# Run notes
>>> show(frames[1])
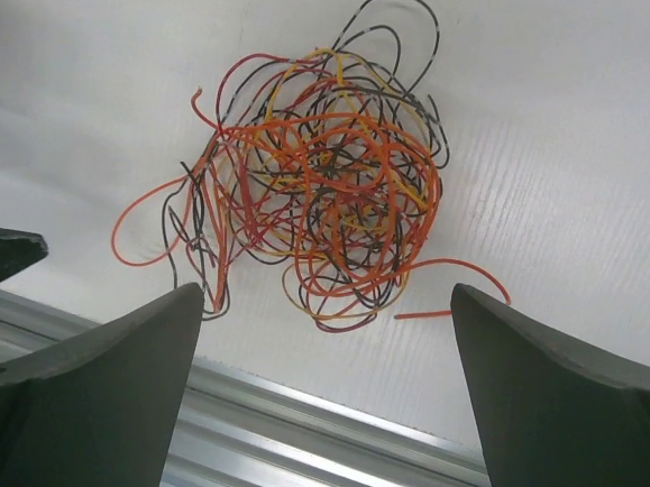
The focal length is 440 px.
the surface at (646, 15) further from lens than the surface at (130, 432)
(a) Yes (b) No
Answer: (a) Yes
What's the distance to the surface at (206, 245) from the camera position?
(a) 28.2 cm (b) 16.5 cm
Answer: (a) 28.2 cm
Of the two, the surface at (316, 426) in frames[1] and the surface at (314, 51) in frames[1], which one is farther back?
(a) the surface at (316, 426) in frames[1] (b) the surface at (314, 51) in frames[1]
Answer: (a) the surface at (316, 426) in frames[1]
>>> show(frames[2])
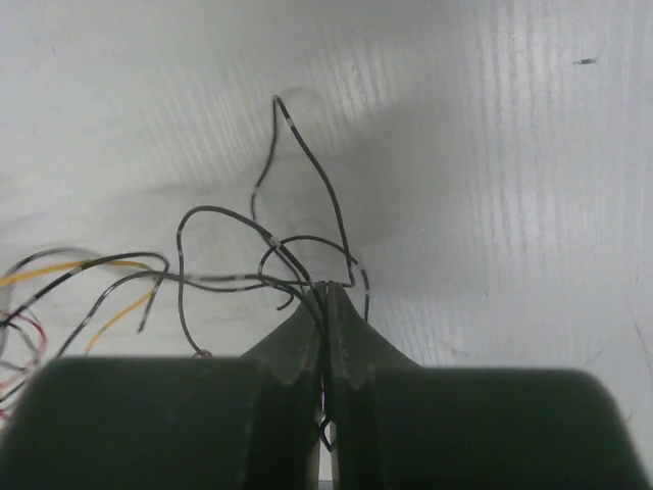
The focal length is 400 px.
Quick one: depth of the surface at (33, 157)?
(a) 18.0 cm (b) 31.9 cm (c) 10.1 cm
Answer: (a) 18.0 cm
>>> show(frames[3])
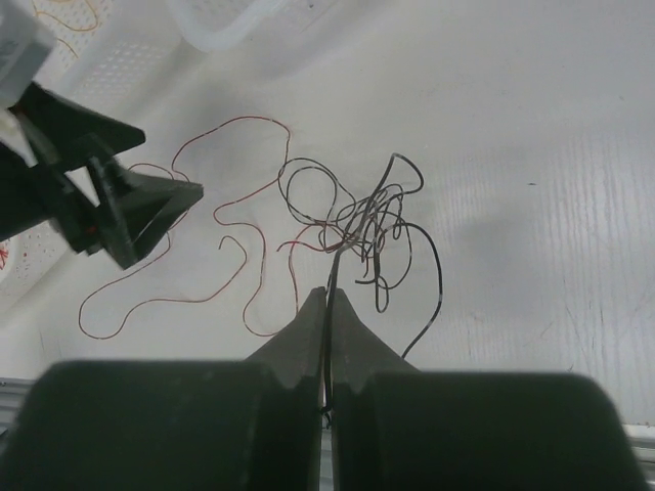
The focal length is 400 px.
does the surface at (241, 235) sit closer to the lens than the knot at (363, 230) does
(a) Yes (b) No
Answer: (b) No
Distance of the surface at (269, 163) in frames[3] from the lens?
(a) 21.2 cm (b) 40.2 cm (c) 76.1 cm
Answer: (b) 40.2 cm
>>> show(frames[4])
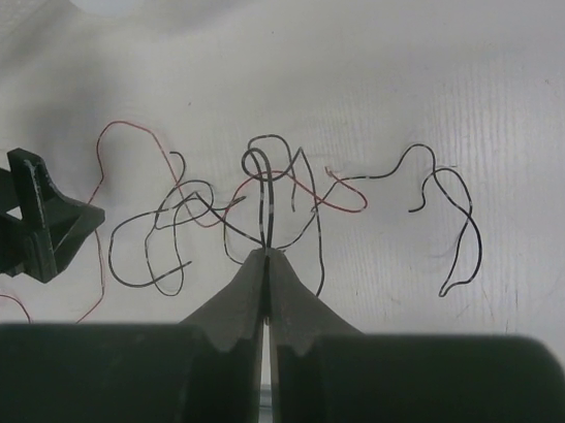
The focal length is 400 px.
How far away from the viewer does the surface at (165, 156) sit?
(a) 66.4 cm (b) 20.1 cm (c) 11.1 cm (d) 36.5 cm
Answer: (d) 36.5 cm
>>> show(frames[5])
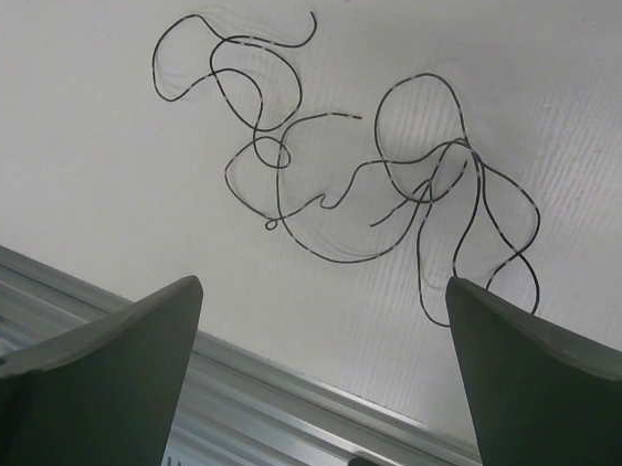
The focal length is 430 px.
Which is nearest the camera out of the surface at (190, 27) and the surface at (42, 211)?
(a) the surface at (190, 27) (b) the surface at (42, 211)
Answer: (a) the surface at (190, 27)
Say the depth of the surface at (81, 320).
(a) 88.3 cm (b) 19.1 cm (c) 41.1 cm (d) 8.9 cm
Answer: (c) 41.1 cm
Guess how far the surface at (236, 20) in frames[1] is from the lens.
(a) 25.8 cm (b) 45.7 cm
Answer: (a) 25.8 cm
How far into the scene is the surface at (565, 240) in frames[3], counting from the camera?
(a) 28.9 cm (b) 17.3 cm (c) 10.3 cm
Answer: (a) 28.9 cm
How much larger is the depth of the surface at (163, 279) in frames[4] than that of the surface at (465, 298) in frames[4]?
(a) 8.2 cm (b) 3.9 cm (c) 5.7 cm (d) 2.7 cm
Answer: (a) 8.2 cm
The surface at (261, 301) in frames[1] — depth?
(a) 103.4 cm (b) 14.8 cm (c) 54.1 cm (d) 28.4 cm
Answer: (d) 28.4 cm
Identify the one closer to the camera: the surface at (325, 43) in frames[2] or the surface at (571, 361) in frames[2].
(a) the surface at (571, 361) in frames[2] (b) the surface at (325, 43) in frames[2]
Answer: (b) the surface at (325, 43) in frames[2]
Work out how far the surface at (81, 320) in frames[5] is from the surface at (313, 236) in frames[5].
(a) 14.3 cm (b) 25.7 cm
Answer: (b) 25.7 cm
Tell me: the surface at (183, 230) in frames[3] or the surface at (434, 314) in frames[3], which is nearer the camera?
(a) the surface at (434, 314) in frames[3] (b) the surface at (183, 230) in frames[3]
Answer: (a) the surface at (434, 314) in frames[3]
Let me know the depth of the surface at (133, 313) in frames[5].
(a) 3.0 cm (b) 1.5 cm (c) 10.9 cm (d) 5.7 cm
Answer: (c) 10.9 cm
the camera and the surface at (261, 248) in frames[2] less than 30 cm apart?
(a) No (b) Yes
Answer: (b) Yes
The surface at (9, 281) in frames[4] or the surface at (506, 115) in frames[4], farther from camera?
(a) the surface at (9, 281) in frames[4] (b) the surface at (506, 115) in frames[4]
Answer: (a) the surface at (9, 281) in frames[4]
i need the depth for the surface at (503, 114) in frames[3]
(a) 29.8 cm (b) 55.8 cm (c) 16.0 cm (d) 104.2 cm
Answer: (a) 29.8 cm
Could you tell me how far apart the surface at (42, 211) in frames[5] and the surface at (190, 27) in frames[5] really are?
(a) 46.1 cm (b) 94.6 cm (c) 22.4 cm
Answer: (c) 22.4 cm
